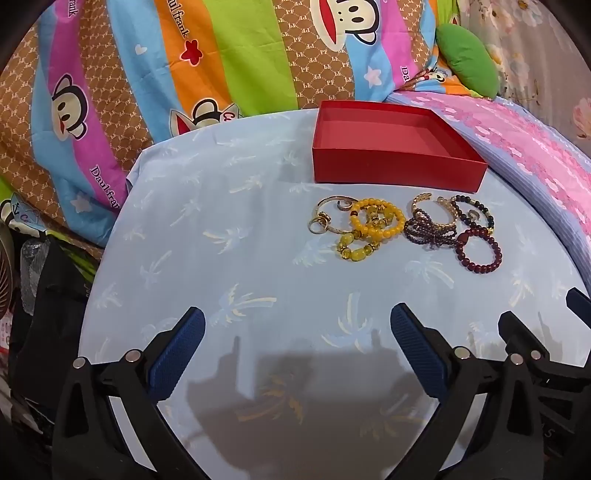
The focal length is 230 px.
1. Give an estimate of the distance between the striped monkey-print quilt located at (148, 74) and the empty red box located at (397, 168). Use centimetres. A rough figure will do.
55
2. Is the distance from the camera to the striped monkey-print quilt located at (148, 74) smaller than the distance from the camera to the empty red box located at (397, 168)?
nope
3. Which is nearer in depth, pixel (278, 108) or pixel (257, 359)?
pixel (257, 359)
4. What's the straight distance from pixel (278, 108) over to pixel (136, 241), in centimetres? A rough figure will do.
40
5. Can you tell how far pixel (215, 239) is from the camera, in centimetres? A rough figure will do.
24
6. Camera-to-pixel (251, 140) range, in centimetres? A rough figure will do.
41
